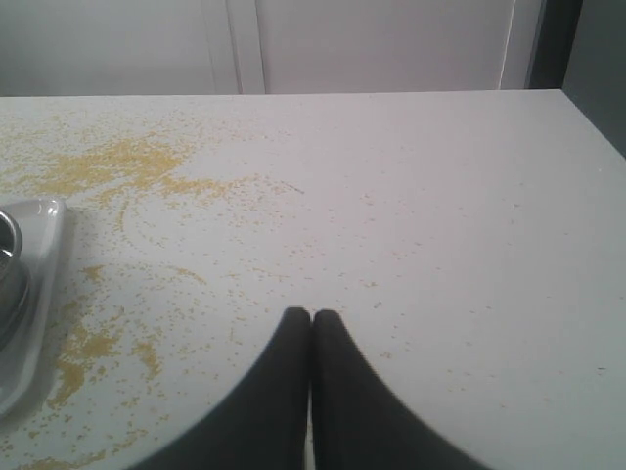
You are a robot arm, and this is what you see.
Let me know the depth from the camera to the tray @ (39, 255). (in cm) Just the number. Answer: 42.6
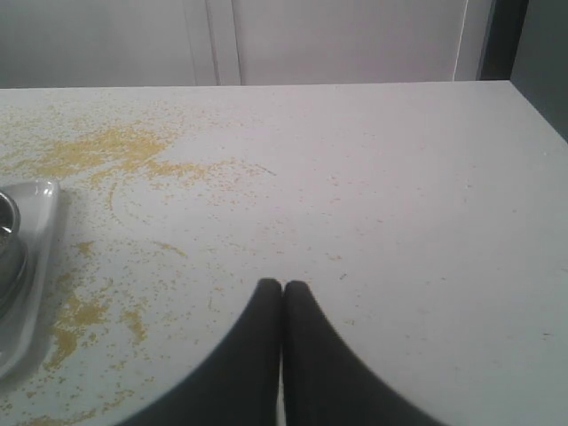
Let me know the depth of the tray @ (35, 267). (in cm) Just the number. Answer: 38.3
